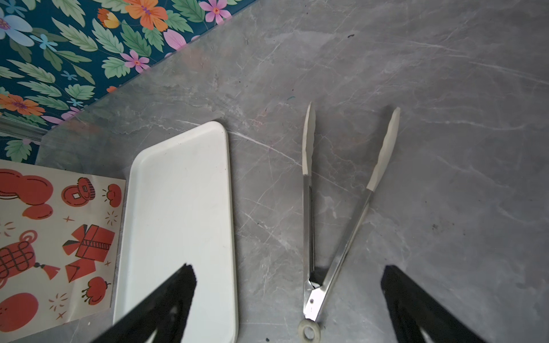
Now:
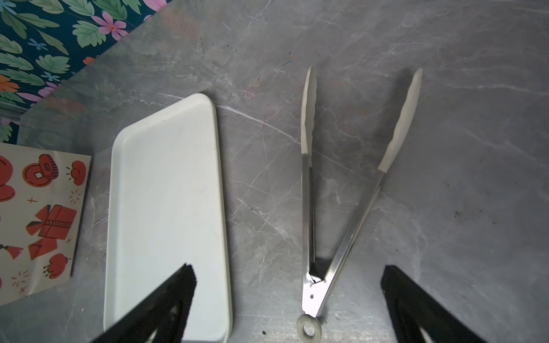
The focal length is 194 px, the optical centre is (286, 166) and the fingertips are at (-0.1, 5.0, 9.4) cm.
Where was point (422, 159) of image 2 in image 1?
[404, 180]
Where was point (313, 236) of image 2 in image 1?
[313, 247]
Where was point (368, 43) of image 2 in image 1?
[357, 84]
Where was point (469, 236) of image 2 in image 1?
[445, 246]
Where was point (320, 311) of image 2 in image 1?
[319, 316]
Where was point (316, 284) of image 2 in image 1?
[316, 289]
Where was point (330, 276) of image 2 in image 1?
[328, 282]
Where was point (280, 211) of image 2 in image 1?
[283, 225]
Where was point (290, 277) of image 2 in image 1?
[292, 285]
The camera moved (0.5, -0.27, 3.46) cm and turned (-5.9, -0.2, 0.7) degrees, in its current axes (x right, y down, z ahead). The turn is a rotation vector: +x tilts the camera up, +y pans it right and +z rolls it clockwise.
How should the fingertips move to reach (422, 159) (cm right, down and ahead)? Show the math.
In image 1: (404, 180)
Lens distortion: small
Corrected for the turn = (404, 180) rotated by (5.9, 0.2, -0.7) degrees = (405, 159)
Disparity in x = 405 - 422 = -17 px
Pixels from centre = 405 - 286 = 119 px
Depth = (focal length * move right - pixels from centre * move ahead) / disparity = (194 * 0.5 - 119 * 3.46) / (-17) = (97 - 411.74) / (-17) = -314.74 / (-17) = 18.5 cm
Right of the camera = (x - centre x) * depth / focal length = (422 - 286) * 18.5 / 194 = 13.0 cm
Down from the camera = (y - centre y) * depth / focal length = (159 - 166) * 18.5 / 194 = -0.7 cm
Offset = (right, down, depth) - fingertips = (13.0, -0.7, 18.5) - (-0.1, 5.0, 9.4) = (13.1, -5.7, 9.1) cm
Would the fingertips close on that exact spot? no
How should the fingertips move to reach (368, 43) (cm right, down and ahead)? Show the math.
In image 1: (357, 84)
Lens distortion: small
Corrected for the turn = (357, 84) rotated by (5.9, 0.2, -0.7) degrees = (360, 58)
Disparity in y = 58 - 43 = 15 px
Pixels from centre = 58 - 166 = -108 px
Depth = (focal length * move down - pixels from centre * move ahead) / disparity = (194 * (-0.27) - (-108) * 3.46) / 15 = (-52.38 - (-373.68)) / 15 = 321.3 / 15 = 21.4 cm
Right of the camera ~ 9.0 cm
Down from the camera ~ -12.8 cm
Offset = (right, down, depth) - fingertips = (9.0, -12.8, 21.4) - (-0.1, 5.0, 9.4) = (9.1, -17.8, 12.0) cm
Would the fingertips close on that exact spot? no
